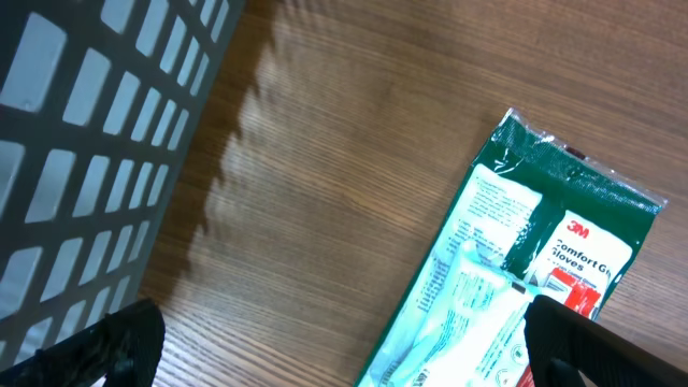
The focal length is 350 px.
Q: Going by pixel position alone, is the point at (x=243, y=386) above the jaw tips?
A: no
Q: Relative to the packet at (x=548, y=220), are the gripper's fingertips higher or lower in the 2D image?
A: lower
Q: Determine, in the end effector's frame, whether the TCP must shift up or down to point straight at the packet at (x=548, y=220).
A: down
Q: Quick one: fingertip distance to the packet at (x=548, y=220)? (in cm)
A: 21.7 centimeters
